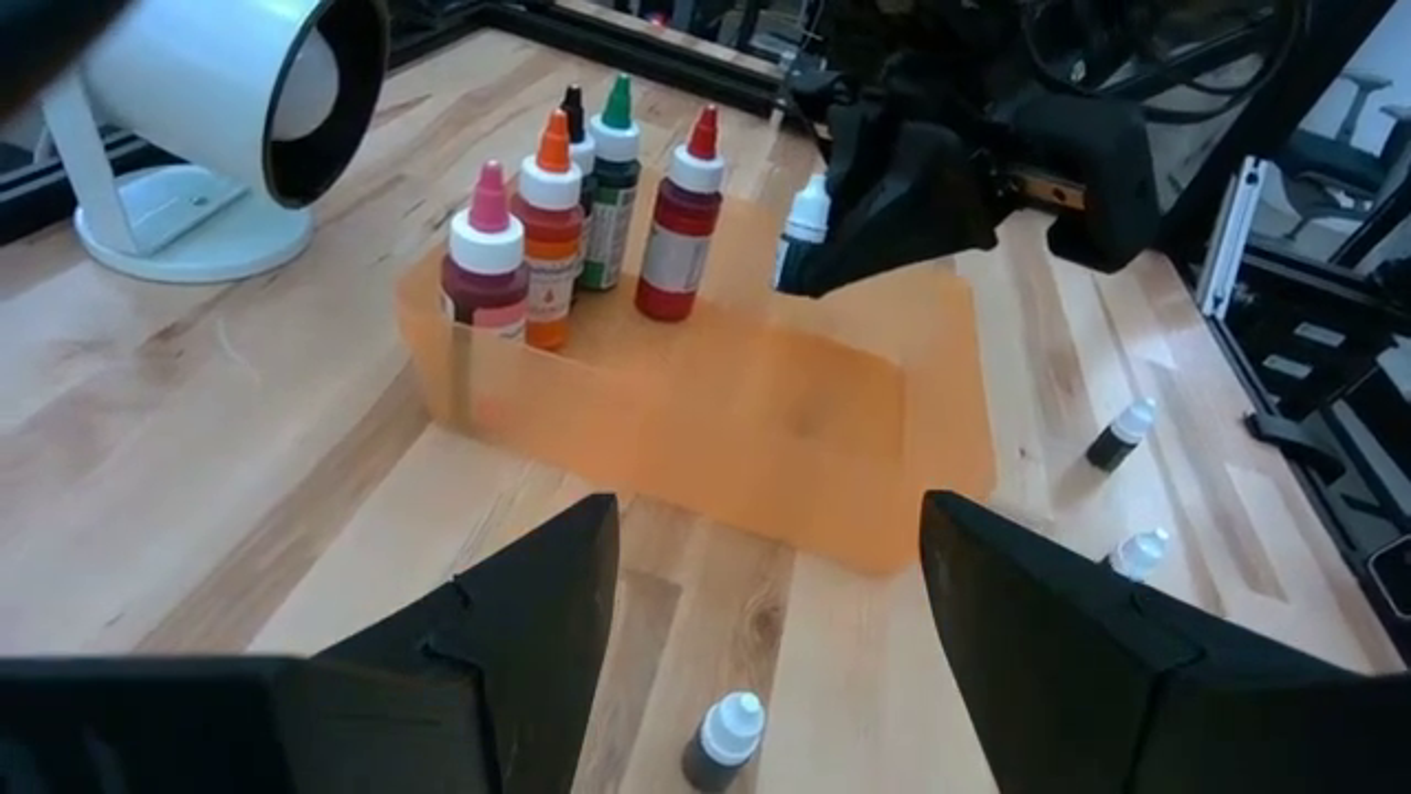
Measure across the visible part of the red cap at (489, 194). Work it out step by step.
True size ≈ 2.4 cm
Endpoints: (489, 162), (489, 230)
Apparent size = 230 - 162 = 68 px
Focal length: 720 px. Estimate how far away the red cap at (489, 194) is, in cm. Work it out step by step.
Distance from the camera = focal length · true size / apparent size = 720 · 2.4 / 68 = 25.4 cm
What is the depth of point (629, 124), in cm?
36.9
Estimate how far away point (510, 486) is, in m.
0.306
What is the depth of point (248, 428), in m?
0.293
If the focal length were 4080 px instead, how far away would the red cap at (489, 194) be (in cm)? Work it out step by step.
Distance from the camera = focal length · true size / apparent size = 4080 · 2.4 / 68 = 144.0 cm
